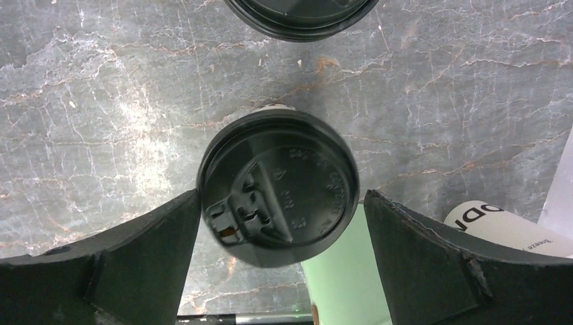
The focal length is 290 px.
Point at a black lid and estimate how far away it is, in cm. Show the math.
Position in the image: (277, 179)
Edges: (201, 202), (357, 172)
Size in the image = √((357 − 201)² + (202 − 172)²) = 159 px
Real size ≈ 8.0 cm
Depth = focal length × real size ÷ size in the image = 290 × 8.0 ÷ 159 = 14.6 cm
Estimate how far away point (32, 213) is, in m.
0.264
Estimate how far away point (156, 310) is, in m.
0.098
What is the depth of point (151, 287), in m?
0.095
